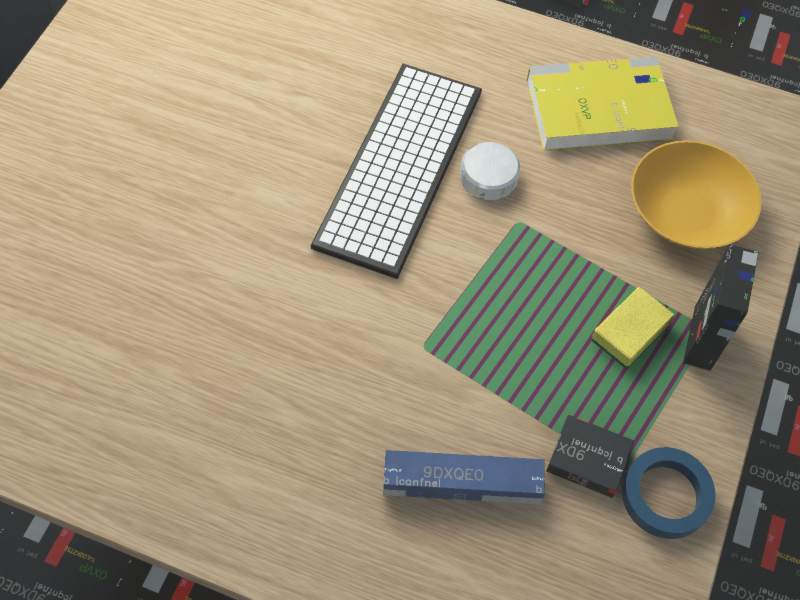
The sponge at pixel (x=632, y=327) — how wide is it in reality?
Somewhere near 6 cm.
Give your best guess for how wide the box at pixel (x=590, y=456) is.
About 9 cm.
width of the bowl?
I'd estimate 18 cm.
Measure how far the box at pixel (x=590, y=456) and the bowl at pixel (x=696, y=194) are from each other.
Estimated: 46 cm.
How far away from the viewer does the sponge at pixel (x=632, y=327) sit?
147 cm.
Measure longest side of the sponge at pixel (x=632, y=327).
Maybe 10 cm.
